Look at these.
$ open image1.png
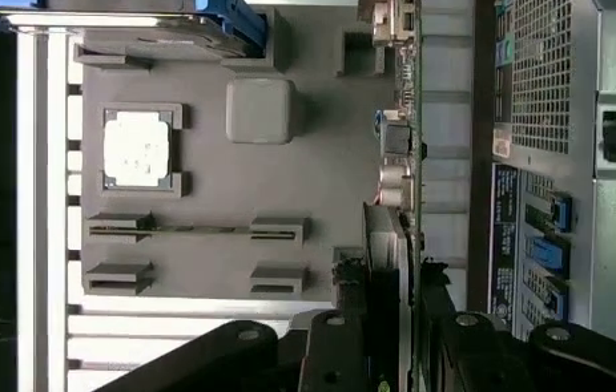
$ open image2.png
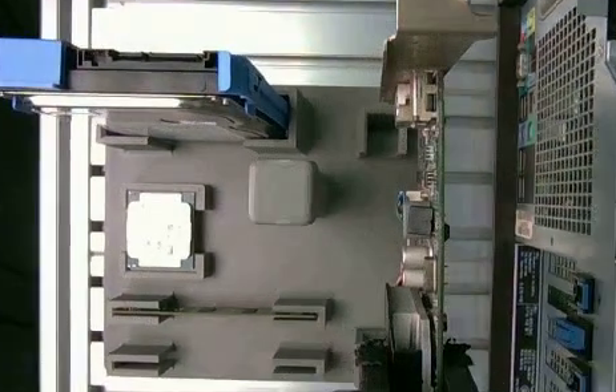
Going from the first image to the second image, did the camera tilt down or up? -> up
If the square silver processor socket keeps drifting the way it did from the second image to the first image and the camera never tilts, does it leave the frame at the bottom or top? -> top
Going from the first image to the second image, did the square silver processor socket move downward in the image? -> yes
